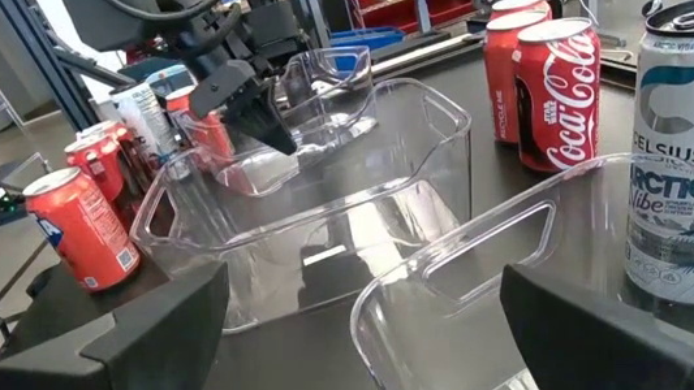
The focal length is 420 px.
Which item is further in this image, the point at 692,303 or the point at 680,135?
the point at 692,303

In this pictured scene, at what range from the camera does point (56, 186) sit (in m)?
0.369

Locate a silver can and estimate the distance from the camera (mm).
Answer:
(685, 141), 202 mm

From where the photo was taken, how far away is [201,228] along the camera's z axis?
412 mm

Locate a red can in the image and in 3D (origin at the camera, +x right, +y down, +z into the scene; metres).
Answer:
(555,89), at (0.169, -0.086, 0.343)

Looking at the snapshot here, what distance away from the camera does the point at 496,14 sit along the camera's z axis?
461mm

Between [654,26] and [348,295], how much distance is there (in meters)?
0.245

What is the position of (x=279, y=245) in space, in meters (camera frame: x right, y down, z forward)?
(-0.047, 0.034, 0.279)

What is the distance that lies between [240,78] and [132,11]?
8.3 cm

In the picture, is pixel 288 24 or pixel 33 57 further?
pixel 33 57

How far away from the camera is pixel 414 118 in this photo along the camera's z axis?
16.30 inches

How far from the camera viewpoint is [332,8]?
3010 millimetres

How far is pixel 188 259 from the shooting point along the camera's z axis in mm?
274

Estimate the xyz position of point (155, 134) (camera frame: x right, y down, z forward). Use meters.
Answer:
(-0.283, -0.089, 0.592)

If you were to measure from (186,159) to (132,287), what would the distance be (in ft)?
0.481

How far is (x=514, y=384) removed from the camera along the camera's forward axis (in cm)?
22.6

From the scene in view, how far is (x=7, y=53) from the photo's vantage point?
3.543 meters

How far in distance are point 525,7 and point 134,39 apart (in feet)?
1.206

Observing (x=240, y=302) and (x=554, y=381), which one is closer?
(x=554, y=381)
